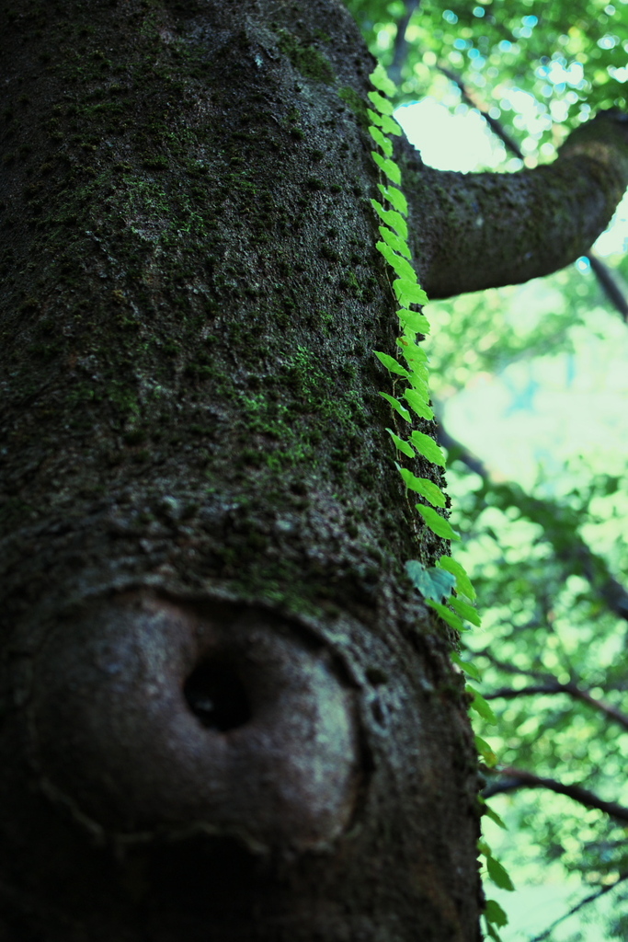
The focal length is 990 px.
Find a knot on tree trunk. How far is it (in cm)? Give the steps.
Position in the image: (196, 725)
Edges: (35, 685), (354, 765)
Span in pixels = √((354 − 35)² + (765 − 685)²) = 329 px
True span ≈ 17.6 cm
Depth = focal length × true span ÷ span in pixels = 990 × 17.6 ÷ 329 = 53.0 cm
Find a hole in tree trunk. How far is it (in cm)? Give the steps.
Position in the image: (218, 696)
Edges: (198, 666), (236, 727)
Span in pixels = √((236 − 198)² + (727 − 666)²) = 72 px
True span ≈ 4.1 cm
Depth = focal length × true span ÷ span in pixels = 990 × 4.1 ÷ 72 = 56.4 cm
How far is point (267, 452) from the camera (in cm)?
66.1
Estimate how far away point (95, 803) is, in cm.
50.7
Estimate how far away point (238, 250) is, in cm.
76.9
